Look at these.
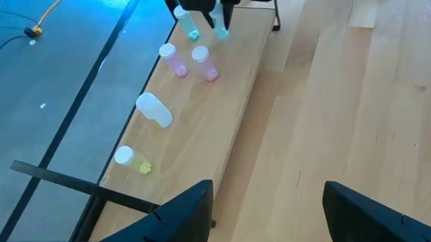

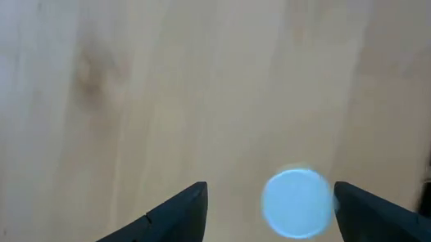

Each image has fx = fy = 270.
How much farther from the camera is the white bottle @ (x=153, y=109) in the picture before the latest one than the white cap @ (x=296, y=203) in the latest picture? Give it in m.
0.30
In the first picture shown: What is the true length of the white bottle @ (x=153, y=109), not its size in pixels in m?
0.07
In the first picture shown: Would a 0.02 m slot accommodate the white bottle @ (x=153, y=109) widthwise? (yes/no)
no
